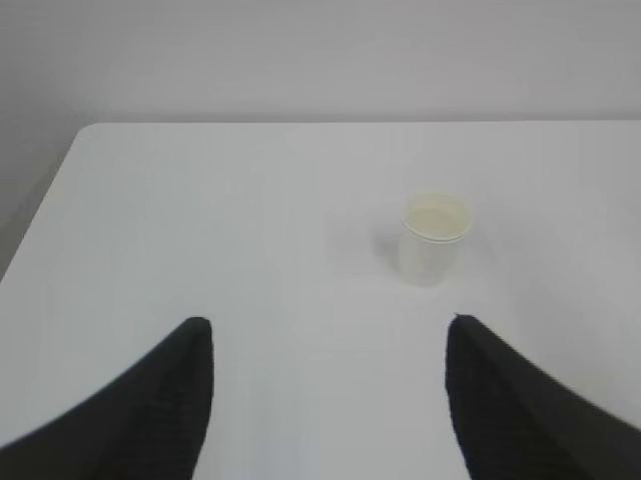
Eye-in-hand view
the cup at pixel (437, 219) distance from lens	51.4 cm
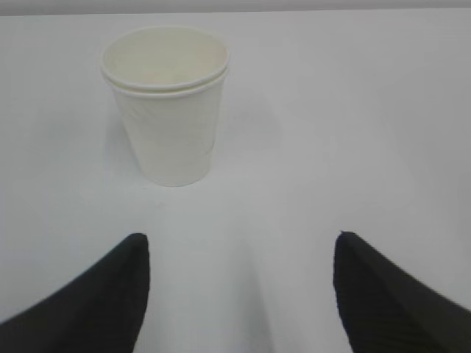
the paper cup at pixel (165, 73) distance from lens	23.7 cm
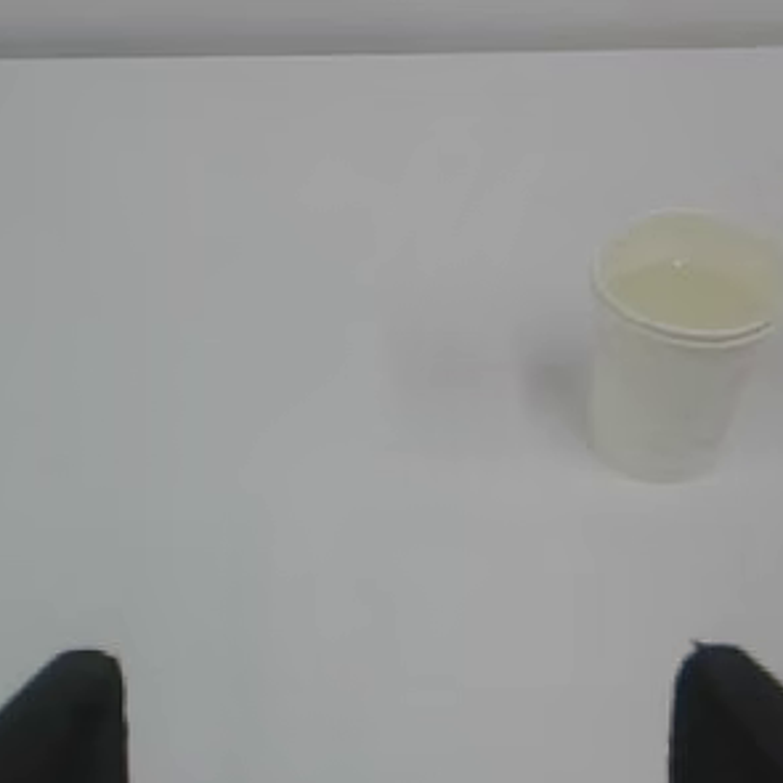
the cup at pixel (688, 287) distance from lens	49.4 cm
